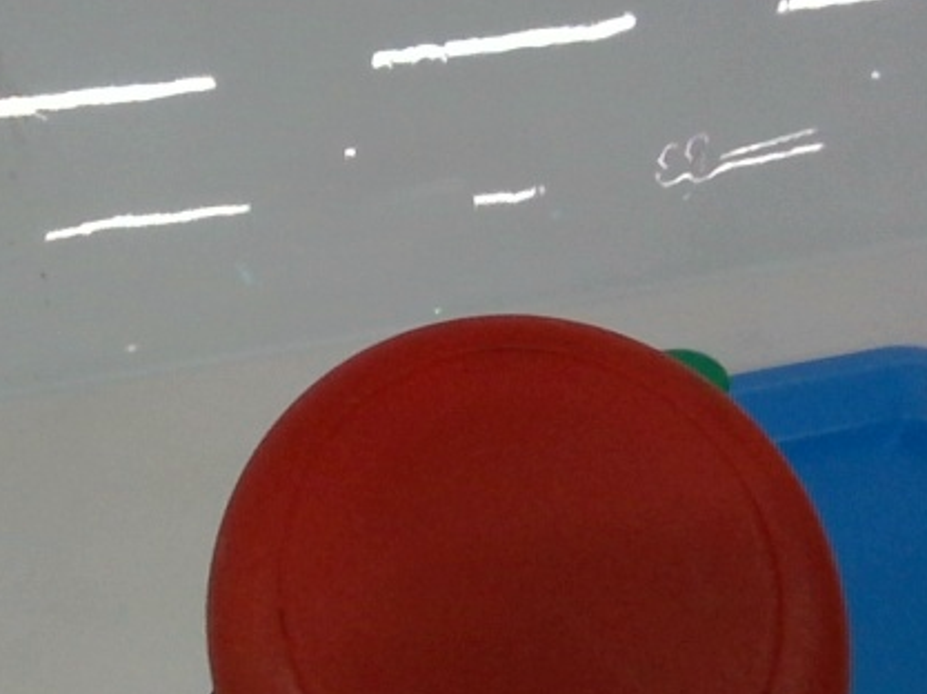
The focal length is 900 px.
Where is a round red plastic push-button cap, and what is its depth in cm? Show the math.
Position in the image: (527, 597)
Edges: (212, 581), (836, 581)
Size in the image = 836 - 212 = 624 px
Real size: about 4.6 cm
Distance from the camera = focal length * real size / size in the image = 900 * 4.6 / 624 = 6.6 cm
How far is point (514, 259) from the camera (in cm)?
58.3
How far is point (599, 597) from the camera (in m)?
0.063
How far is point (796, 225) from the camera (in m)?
0.605
